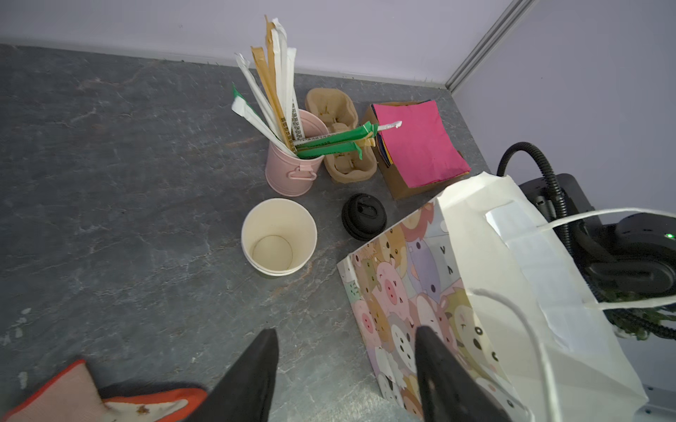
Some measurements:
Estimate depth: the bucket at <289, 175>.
37.6 cm.
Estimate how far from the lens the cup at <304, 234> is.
33.2 cm.
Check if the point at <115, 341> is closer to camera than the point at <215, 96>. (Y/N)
Y.
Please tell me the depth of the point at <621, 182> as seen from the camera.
49.7 cm.
